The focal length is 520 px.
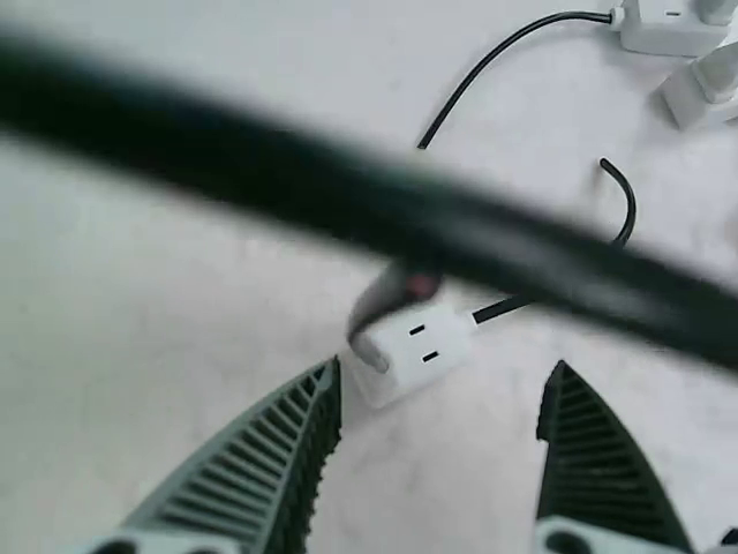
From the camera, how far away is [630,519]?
0.264 ft

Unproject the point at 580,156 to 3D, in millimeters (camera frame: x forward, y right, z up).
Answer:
(257, 104, 60)

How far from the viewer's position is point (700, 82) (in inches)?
9.54

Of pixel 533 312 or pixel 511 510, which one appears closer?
pixel 511 510

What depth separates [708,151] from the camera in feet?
0.851

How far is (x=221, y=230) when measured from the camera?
0.242 meters

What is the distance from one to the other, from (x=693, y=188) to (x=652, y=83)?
5.9cm

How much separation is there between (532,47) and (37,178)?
0.831 feet

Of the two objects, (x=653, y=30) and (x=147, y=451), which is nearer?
(x=147, y=451)

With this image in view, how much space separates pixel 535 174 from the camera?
25.4 cm

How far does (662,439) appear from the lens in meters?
0.223

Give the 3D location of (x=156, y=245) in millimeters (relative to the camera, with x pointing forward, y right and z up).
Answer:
(240, -97, 15)

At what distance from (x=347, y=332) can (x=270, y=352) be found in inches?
1.37

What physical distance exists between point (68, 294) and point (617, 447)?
0.227 metres

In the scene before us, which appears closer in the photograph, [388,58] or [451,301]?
[451,301]

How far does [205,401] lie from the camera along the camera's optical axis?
22.2 centimetres

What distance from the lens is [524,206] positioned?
249mm
